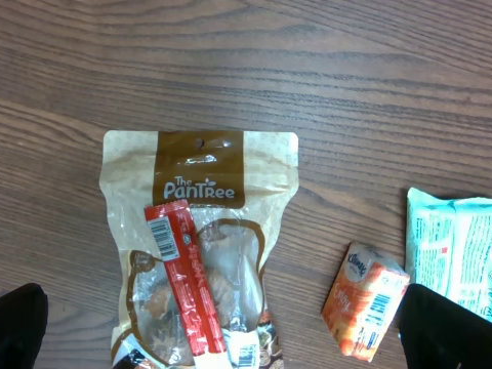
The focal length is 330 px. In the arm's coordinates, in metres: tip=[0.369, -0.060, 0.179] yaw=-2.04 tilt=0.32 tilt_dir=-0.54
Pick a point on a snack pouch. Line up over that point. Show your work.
Snack pouch: pixel (196, 175)
Spot straight below the gripper: (211, 201)
Error right in the picture: about -0.012 m
Error up in the picture: about 0.019 m
Picture right, in the arm's axes = (cos(yaw), sin(yaw)) = (cos(-2.04), sin(-2.04)) = (-0.452, -0.892)
Picture up, in the arm's axes = (-sin(yaw), cos(yaw)) = (0.892, -0.452)
Move = error right * picture right + error up * picture up = -0.012 * (-0.452, -0.892) + 0.019 * (0.892, -0.452) = (0.022, 0.002) m
New position = tip + move = (0.369, -0.060) + (0.022, 0.002) = (0.391, -0.058) m
Distance to move = sqrt(0.022^2 + 0.002^2) = 0.022 m
Lined up already (within 0.02 m)? 0.022 >= 0.02, so no
